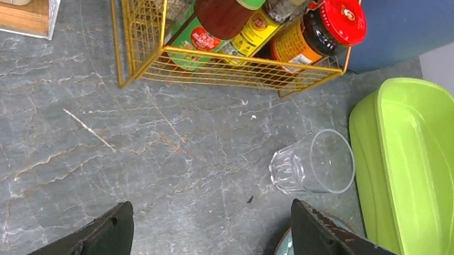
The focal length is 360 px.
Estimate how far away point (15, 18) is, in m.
0.357
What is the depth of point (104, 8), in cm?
42.3
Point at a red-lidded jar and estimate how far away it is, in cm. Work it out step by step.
Position in the image: (333, 25)
Edges: (299, 17), (331, 56)
Apparent span = √((331 - 299)² + (56 - 17)²) = 50 px
Actual span ≈ 5.5 cm
Distance from the camera = focal length × actual span / apparent span = 360 × 5.5 / 50 = 39.6 cm
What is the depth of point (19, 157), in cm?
34.8
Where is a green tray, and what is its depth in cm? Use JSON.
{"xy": [416, 175], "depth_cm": 70.5}
